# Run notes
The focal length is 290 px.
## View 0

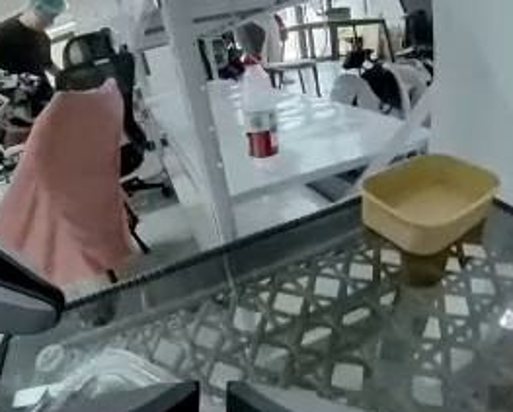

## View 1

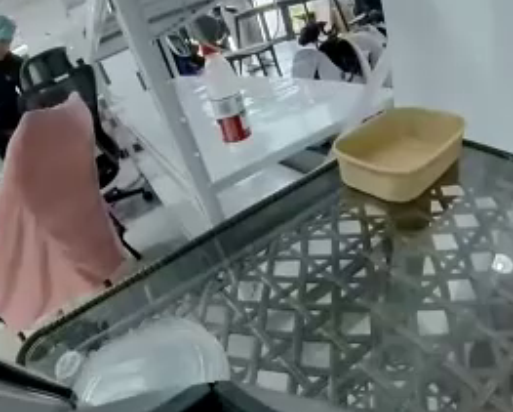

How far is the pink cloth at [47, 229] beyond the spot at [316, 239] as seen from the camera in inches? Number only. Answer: 17.3
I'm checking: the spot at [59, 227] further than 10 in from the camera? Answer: Yep
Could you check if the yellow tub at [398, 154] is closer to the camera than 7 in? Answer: Nope
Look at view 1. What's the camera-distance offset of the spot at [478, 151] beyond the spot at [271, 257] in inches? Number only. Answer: 1.9
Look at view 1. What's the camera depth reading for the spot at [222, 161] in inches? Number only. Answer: 24.1
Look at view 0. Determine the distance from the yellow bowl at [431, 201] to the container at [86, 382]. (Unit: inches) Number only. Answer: 17.0
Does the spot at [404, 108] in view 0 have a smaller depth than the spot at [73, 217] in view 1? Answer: Nope
